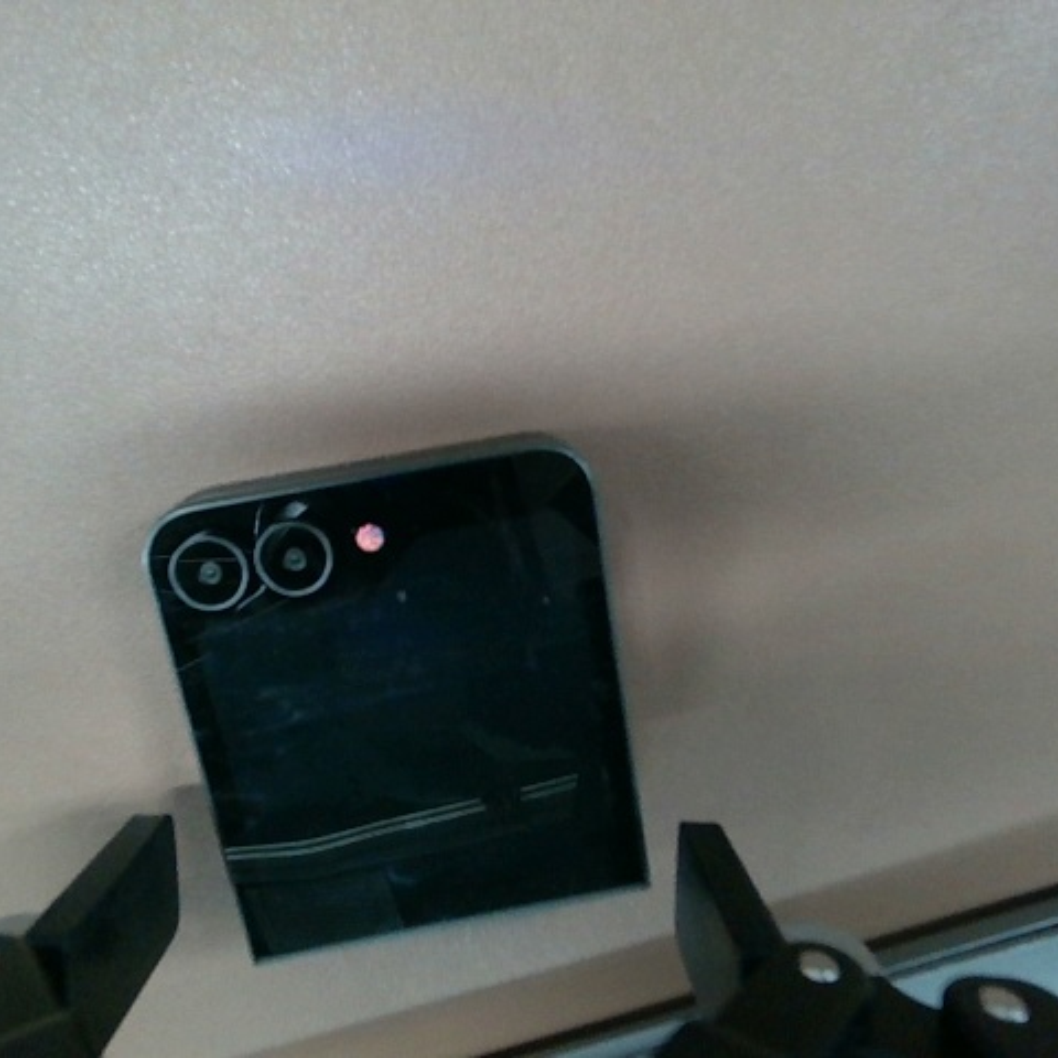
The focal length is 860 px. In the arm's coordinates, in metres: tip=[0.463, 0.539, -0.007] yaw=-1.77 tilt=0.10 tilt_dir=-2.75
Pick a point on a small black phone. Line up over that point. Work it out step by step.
Small black phone: pixel (389, 629)
Going straight down, the gripper lands at: (434, 842)
Error right in the picture ≈ -0.005 m
Error up in the picture ≈ 0.050 m
Picture right, in the arm's axes = (cos(yaw), sin(yaw)) = (cos(-1.77), sin(-1.77)) = (-0.198, -0.980)
Picture up, in the arm's axes = (-sin(yaw), cos(yaw)) = (0.980, -0.198)
Move = error right × picture right + error up × picture up = -0.005 × (-0.198, -0.980) + 0.050 × (0.980, -0.198) = (0.050, -0.005) m
Goal = tip + move = (0.463, 0.539) + (0.050, -0.005) = (0.513, 0.534) m
Length of the move = √(0.050² + (-0.005)²) = 0.050 m
Lined up to begin with (within 0.02 m)? 0.050 ≥ 0.02, so no
